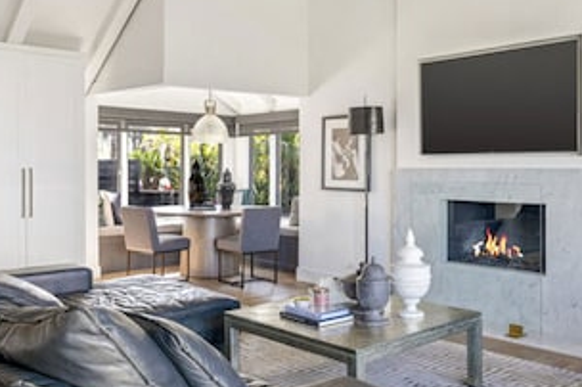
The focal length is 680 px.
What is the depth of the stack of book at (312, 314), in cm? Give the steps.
Opposite edges: (280, 310), (353, 318)
Actual span ≈ 39.2 cm
Span in pixels = √((353 - 280)² + (318 - 310)²) = 73 px
Depth = focal length · actual span / span in pixels = 680 · 39.2 / 73 = 365.2 cm
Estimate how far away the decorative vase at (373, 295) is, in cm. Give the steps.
Opposite edges: (373, 260), (373, 322)
Actual span ≈ 33.2 cm
Span in pixels = 322 - 260 = 62 px
Depth = focal length · actual span / span in pixels = 680 · 33.2 / 62 = 364.1 cm
